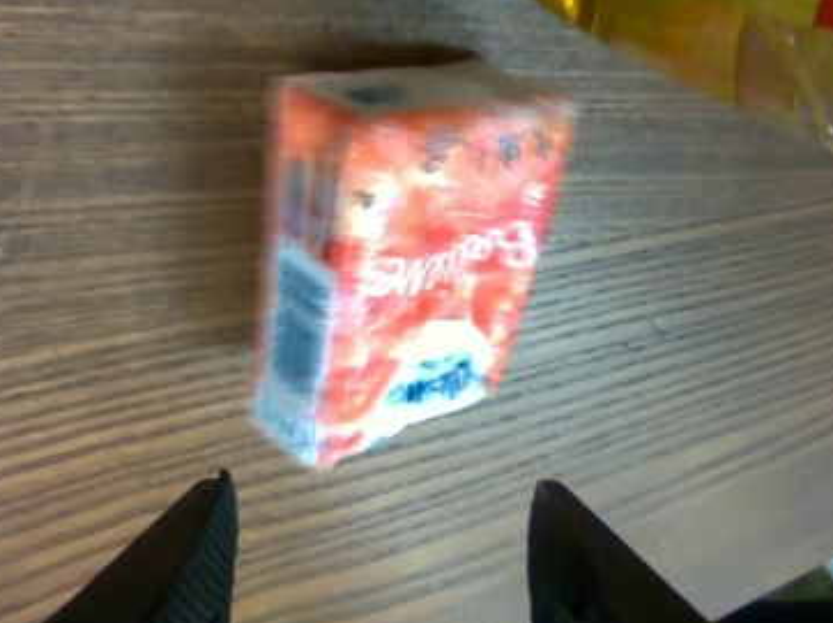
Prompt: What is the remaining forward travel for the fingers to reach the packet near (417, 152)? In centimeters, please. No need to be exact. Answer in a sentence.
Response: To be level with the packet near (417, 152), the gripper must still advance 4 centimeters.

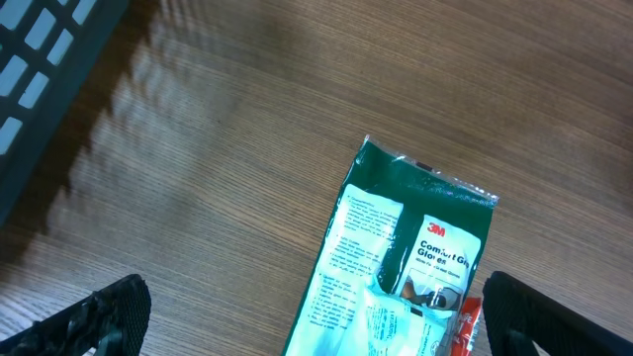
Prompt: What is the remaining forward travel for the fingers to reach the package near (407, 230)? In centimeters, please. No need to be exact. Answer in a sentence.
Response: To be level with the package near (407, 230), the gripper must still advance 15 centimeters.

